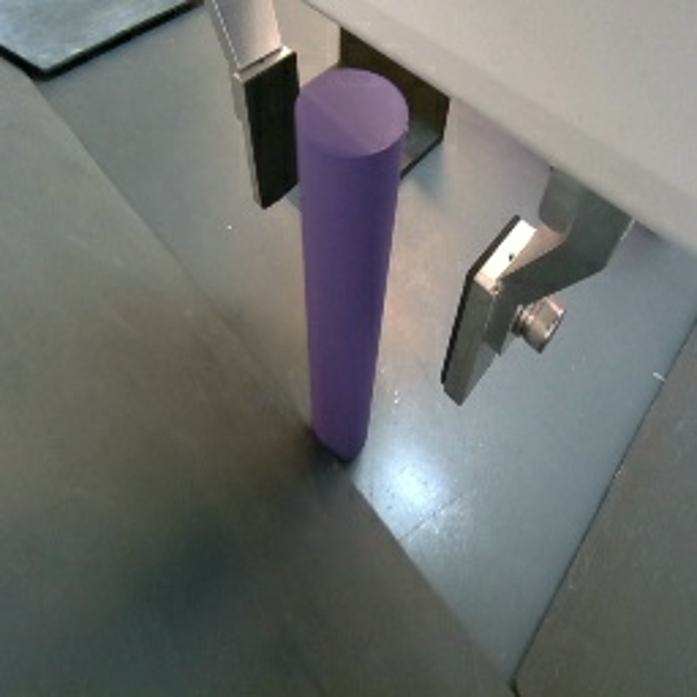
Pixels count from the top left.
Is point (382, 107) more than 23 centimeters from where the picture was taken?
No.
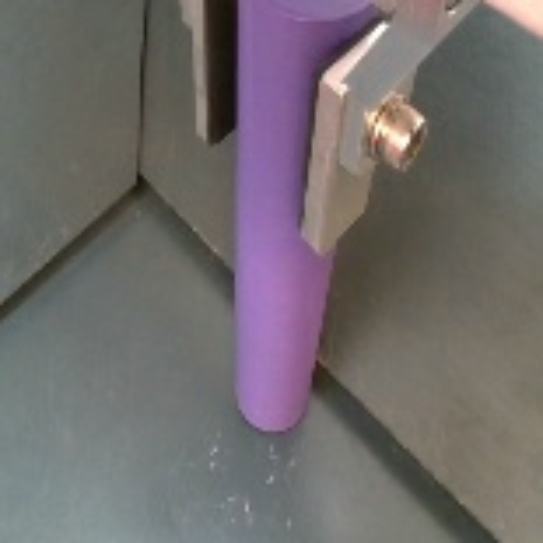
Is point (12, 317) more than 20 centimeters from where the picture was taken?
Yes.
